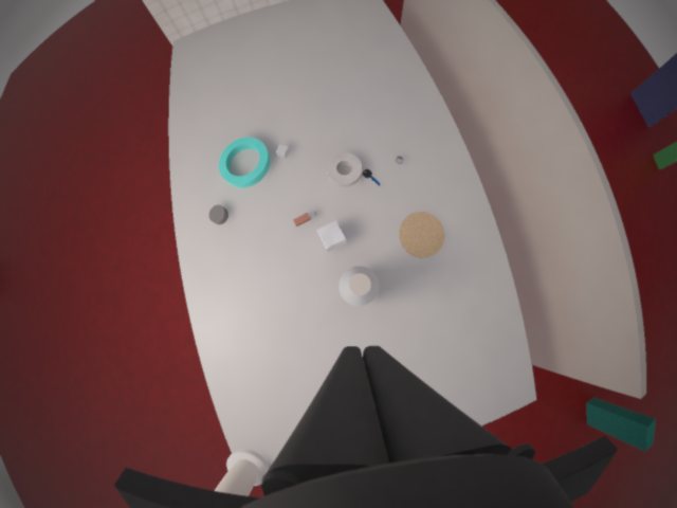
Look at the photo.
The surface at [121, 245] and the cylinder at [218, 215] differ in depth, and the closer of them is the cylinder at [218, 215].
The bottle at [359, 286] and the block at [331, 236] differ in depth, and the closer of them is the bottle.
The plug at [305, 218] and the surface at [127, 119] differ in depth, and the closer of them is the plug at [305, 218].
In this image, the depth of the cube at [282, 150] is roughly 585 mm.
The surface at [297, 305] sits 558 mm from the camera.
